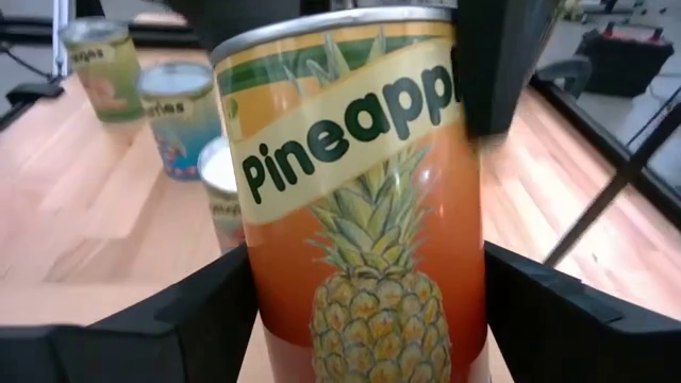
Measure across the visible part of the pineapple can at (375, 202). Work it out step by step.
Real span ≈ 5.7 cm
Endpoints: (243, 226), (478, 185)
Span in the image = √((478 - 243)² + (226 - 185)²) = 239 px
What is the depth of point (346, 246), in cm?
7.3
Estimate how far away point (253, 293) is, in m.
0.093
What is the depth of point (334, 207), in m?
0.072
